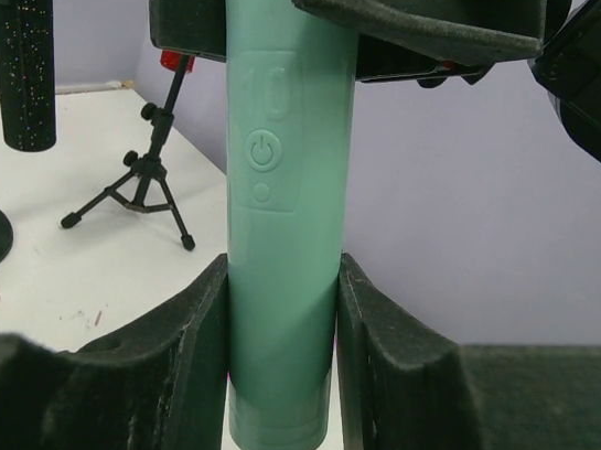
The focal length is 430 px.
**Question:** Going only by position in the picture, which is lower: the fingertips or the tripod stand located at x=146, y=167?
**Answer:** the fingertips

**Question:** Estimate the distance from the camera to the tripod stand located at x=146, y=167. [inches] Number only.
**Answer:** 20.8

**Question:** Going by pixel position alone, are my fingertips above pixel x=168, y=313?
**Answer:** yes

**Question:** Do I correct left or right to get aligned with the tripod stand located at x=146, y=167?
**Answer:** left

